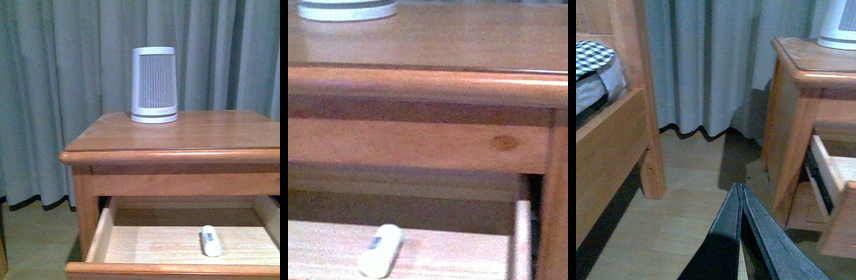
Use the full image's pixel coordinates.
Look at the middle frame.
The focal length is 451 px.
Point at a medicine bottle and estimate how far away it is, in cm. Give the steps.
Position in the image: (379, 250)
Endpoints: (368, 245), (396, 257)
Size in the image = sqrt((396 - 368)^2 + (257 - 245)^2) = 30 px
Physical size ≈ 3.3 cm
Depth = focal length * physical size / size in the image = 451 * 3.3 / 30 = 49.6 cm
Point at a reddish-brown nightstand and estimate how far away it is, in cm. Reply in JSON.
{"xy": [383, 80], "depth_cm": 35.7}
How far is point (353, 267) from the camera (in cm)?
46.0
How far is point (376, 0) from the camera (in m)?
0.559
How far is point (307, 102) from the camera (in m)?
0.390
